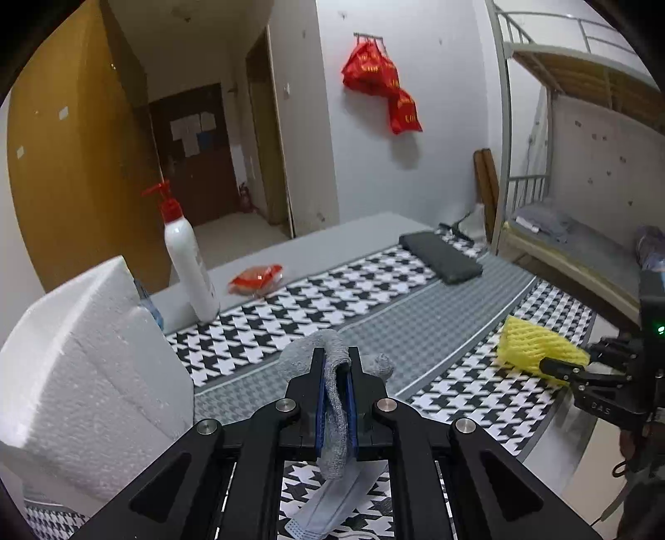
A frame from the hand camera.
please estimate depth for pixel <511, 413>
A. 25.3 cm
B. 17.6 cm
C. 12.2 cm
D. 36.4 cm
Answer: B.
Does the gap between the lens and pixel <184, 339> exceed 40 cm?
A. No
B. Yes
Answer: A.
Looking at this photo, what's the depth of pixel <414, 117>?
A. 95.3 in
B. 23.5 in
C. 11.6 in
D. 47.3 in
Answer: D.
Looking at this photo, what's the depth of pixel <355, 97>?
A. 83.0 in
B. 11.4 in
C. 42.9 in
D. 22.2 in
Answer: C.
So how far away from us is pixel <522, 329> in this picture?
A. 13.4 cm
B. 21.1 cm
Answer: B.
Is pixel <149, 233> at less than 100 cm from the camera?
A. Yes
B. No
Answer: B.
